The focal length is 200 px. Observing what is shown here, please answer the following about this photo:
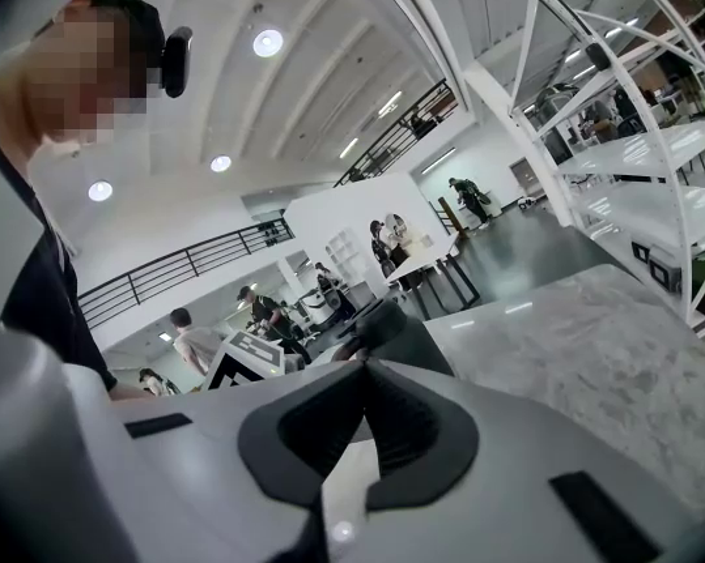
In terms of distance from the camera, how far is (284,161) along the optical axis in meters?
6.583

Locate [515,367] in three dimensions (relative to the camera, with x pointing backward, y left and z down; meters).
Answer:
(-0.260, -0.269, 0.152)

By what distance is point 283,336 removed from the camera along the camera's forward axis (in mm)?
2632

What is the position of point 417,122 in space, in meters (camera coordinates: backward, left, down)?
(-4.090, -1.688, -4.203)

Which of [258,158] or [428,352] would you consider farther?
[258,158]

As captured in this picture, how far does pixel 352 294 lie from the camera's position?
4685mm

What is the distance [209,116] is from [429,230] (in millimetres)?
6089

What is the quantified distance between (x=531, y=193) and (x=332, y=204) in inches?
203.16

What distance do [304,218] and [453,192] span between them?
4354mm

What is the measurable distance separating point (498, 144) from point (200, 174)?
8.511m

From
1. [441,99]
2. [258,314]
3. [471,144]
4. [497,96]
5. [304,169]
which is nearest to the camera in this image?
[497,96]

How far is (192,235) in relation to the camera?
4.330 metres

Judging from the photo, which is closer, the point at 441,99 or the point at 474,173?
the point at 441,99

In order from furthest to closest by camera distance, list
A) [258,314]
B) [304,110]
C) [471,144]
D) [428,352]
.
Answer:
[304,110], [471,144], [258,314], [428,352]

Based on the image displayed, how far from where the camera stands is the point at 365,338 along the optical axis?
0.963ft

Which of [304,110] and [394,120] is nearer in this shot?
[304,110]

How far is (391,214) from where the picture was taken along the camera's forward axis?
3.843 m

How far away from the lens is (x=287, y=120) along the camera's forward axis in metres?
5.042

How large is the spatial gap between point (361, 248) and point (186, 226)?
4.624 m

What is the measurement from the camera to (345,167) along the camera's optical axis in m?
8.473

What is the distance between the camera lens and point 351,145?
24.382 feet

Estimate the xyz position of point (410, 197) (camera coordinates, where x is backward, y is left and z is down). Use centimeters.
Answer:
(-351.5, -110.9, -161.7)

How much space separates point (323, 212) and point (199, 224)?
3420 millimetres
